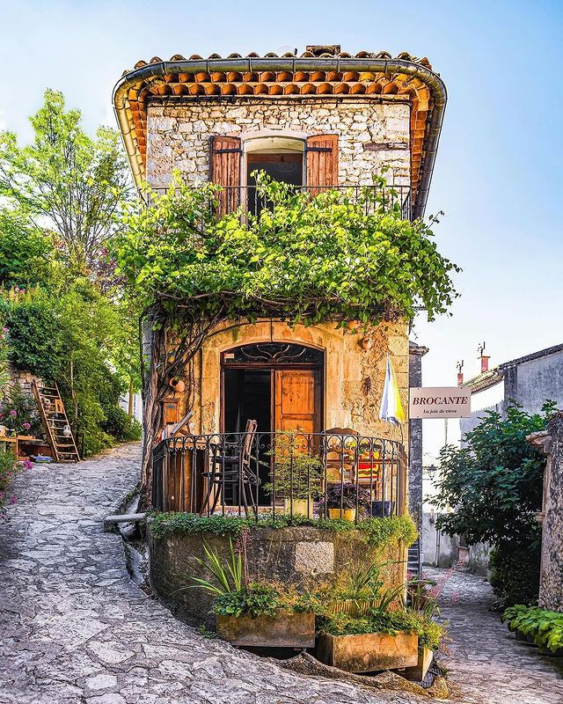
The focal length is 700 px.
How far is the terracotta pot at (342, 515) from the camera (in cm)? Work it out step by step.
Endpoints: (328, 514), (355, 514)
True span ≈ 26.4 cm
Apparent span = 355 − 328 = 27 px
Depth = focal length × true span / apparent span = 700 × 26.4 / 27 = 684.4 cm
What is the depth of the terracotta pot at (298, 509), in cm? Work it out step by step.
Endpoints: (284, 508), (313, 508)
True span ≈ 27.6 cm
Apparent span = 313 − 284 = 29 px
Depth = focal length × true span / apparent span = 700 × 27.6 / 29 = 666.2 cm
